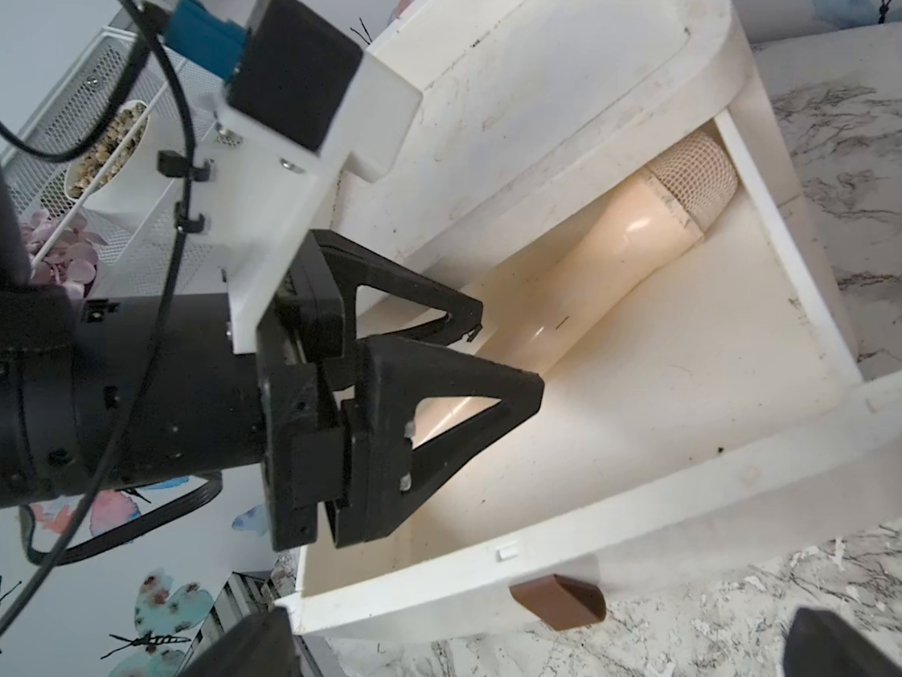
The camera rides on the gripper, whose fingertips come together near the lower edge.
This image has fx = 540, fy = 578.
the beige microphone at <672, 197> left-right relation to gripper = right
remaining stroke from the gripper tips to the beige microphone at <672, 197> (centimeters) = 18
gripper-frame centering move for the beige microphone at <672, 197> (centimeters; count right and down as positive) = (6, -3)
